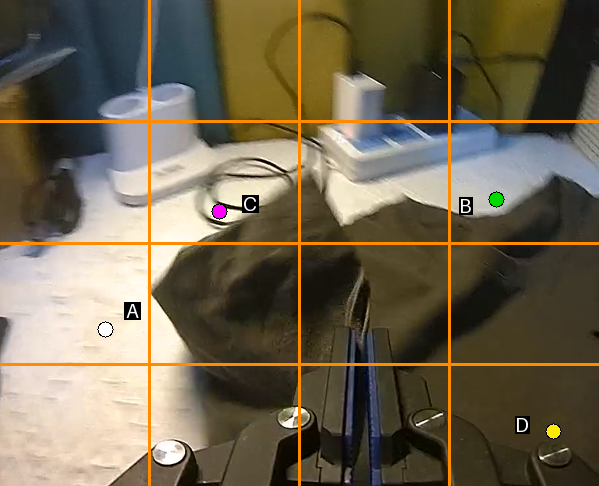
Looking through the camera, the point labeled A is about 23.6 centimetres away.
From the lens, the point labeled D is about 16.6 centimetres away.
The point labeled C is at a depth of 32.8 centimetres.
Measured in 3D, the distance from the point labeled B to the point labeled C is 24.8 centimetres.
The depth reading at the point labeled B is 33.5 centimetres.
